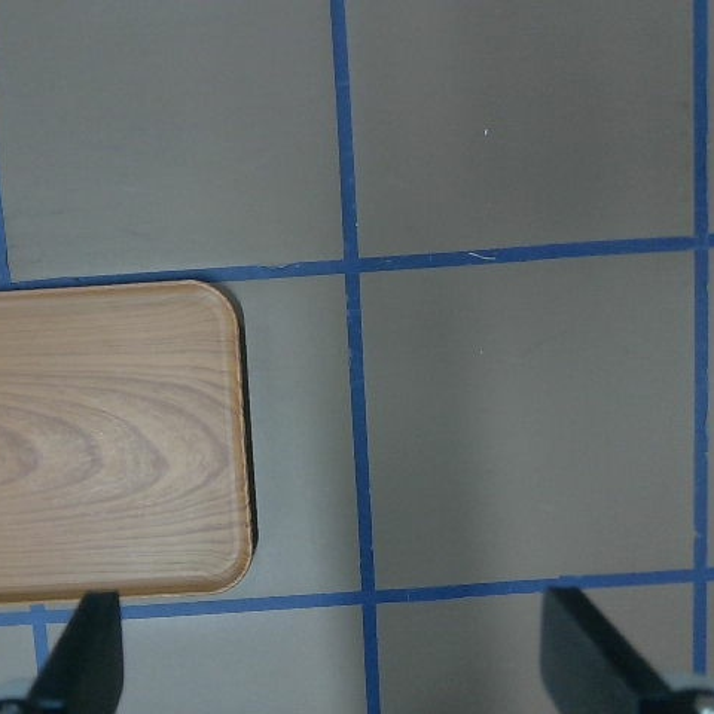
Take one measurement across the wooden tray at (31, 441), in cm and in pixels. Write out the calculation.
Real size ≈ 22.6 cm
Opposite edges: (16, 292), (33, 601)
Apparent size = sqrt((33 - 16)^2 + (601 - 292)^2) = 309 px
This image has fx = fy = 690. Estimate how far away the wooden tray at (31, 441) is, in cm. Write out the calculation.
Distance from the camera = focal length * real size / apparent size = 690 * 22.6 / 309 = 50.5 cm
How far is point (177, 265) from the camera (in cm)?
48.3
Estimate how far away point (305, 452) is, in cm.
49.5
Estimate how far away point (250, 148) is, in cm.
47.4
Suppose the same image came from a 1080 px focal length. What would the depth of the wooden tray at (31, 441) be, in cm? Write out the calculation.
Distance from the camera = focal length * real size / apparent size = 1080 * 22.6 / 309 = 79.0 cm
